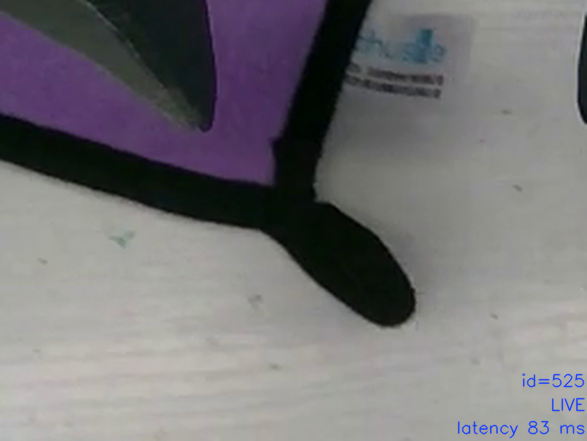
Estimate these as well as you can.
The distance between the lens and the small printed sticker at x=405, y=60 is 0.204 meters.
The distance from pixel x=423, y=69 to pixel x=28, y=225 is 0.095 meters.
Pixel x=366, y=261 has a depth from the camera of 0.198 meters.
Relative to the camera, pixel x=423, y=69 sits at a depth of 0.203 meters.
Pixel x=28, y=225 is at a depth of 0.202 meters.
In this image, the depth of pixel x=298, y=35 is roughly 0.203 meters.
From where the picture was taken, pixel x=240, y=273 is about 0.200 meters away.
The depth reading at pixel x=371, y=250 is 0.198 meters.
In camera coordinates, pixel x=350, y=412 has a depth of 0.197 meters.
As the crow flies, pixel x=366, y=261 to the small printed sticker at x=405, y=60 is 0.047 meters.
